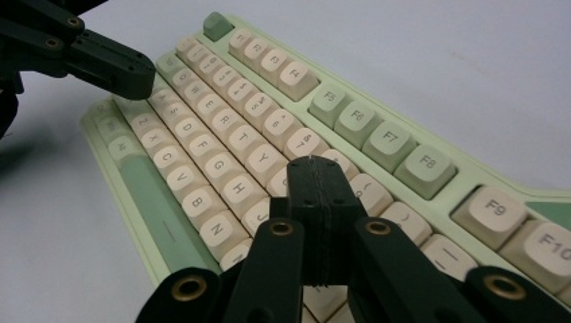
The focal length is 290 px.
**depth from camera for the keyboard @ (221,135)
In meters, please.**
0.163

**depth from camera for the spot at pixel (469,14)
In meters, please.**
0.219

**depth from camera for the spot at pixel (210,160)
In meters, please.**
0.153

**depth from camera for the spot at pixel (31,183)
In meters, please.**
0.215

